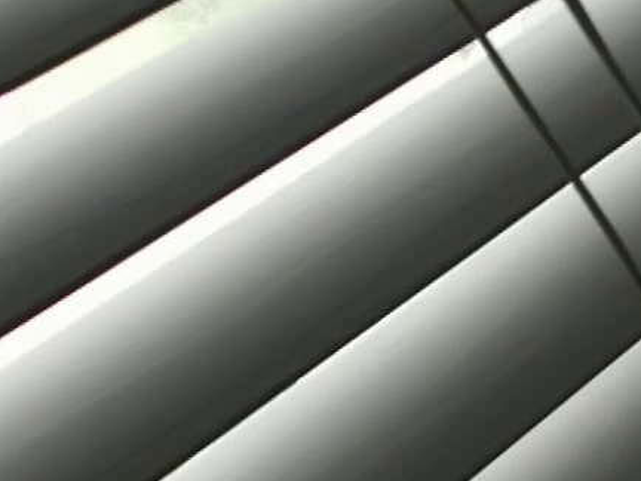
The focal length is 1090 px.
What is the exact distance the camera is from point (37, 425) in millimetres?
257

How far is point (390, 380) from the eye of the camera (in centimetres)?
26.7

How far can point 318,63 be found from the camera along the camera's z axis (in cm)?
28.6

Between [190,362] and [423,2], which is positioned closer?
[190,362]

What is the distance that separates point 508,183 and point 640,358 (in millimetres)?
58

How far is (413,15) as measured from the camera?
0.29 metres

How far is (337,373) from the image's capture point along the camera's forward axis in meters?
0.27

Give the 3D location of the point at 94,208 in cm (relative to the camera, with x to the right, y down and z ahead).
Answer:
(-5.0, -0.7, 26.9)

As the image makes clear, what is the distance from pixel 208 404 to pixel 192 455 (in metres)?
0.01

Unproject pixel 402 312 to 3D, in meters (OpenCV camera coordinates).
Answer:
(0.020, 0.018, 0.272)

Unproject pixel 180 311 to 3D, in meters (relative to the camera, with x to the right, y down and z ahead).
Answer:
(-0.031, 0.017, 0.266)

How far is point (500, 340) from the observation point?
27.3 cm

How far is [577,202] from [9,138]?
0.448ft

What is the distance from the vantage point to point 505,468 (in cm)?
26.4

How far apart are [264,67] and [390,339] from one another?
0.242 feet

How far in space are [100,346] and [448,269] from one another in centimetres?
8.3

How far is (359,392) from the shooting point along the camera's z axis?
0.871 feet

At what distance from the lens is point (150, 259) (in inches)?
10.60

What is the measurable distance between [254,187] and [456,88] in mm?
59
